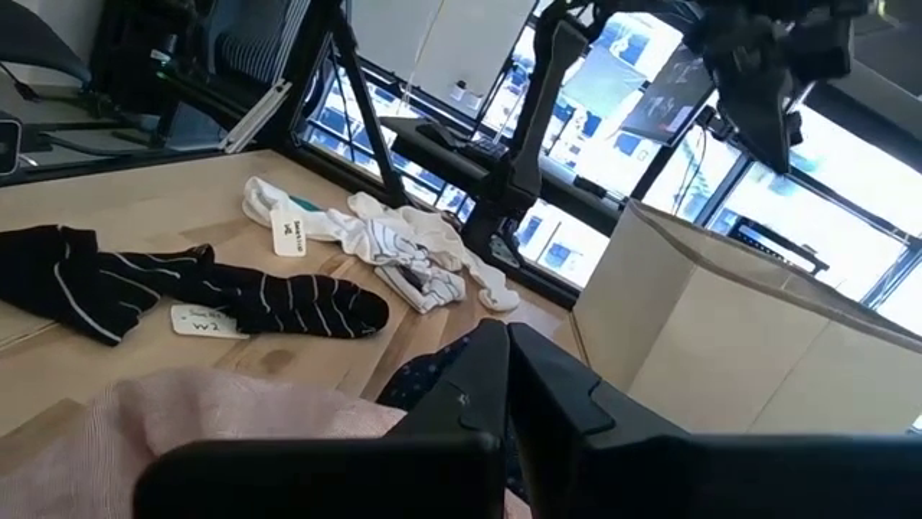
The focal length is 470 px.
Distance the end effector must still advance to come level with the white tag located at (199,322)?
About 0.198 meters along the axis.
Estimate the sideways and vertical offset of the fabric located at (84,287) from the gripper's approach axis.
It's 0.261 meters left and 0.065 meters down in the gripper's frame.
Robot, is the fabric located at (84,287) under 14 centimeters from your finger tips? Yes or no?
No
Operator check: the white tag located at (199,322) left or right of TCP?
Easy: left.
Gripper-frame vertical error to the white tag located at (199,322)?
You'd move 0.101 meters down.
